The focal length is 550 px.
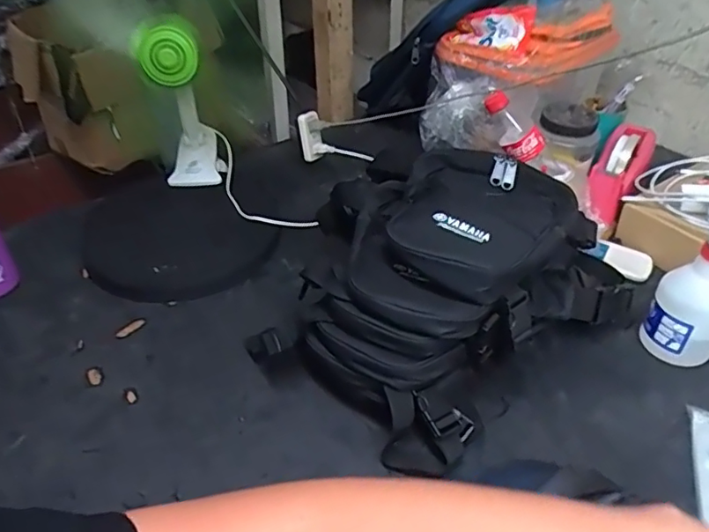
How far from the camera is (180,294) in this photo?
735 millimetres

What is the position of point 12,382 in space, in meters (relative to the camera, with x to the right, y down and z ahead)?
(-0.384, 0.131, 0.622)

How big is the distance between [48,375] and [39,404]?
38 millimetres

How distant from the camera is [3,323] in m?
0.689

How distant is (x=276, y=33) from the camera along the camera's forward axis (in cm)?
136.7

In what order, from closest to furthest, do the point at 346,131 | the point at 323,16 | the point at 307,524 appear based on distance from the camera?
the point at 307,524
the point at 346,131
the point at 323,16

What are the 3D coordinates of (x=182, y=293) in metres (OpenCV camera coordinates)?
(-0.228, 0.037, 0.735)

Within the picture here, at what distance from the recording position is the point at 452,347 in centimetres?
54.6

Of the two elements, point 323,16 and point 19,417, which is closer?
point 19,417

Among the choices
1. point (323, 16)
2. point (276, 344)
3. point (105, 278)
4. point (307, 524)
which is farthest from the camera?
point (323, 16)

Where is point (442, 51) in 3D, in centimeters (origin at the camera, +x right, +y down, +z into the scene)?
(14.6, -35.6, 91.7)

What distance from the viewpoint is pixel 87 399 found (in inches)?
24.07

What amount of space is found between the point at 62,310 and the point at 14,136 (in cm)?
145.9

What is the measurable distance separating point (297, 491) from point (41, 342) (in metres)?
0.517

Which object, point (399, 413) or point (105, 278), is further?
point (105, 278)

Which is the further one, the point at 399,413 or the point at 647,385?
the point at 647,385

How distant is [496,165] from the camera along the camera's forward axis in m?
0.685

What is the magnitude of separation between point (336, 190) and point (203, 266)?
224mm

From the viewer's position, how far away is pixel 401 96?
1.060 metres

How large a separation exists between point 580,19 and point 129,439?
0.865 meters

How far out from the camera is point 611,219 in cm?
81.6

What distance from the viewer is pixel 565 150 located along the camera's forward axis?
85.4cm

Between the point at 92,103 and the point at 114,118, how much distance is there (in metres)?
0.057
